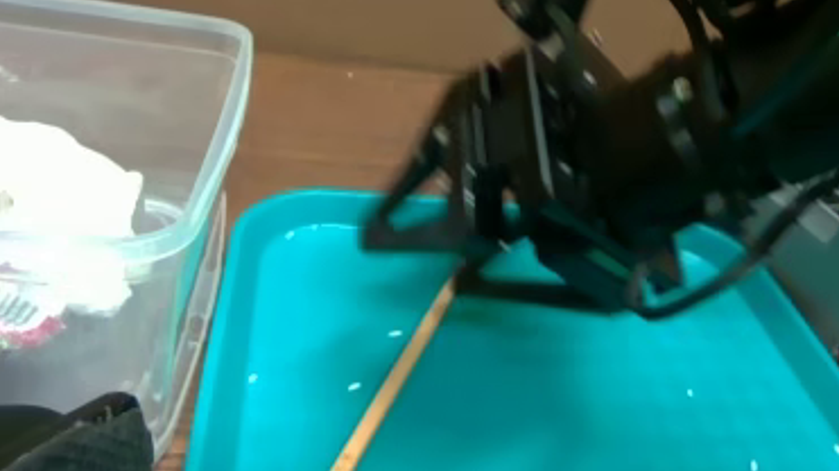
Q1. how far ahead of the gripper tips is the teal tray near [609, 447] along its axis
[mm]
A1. The teal tray near [609, 447]: 160 mm.

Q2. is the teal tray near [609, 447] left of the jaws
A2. No

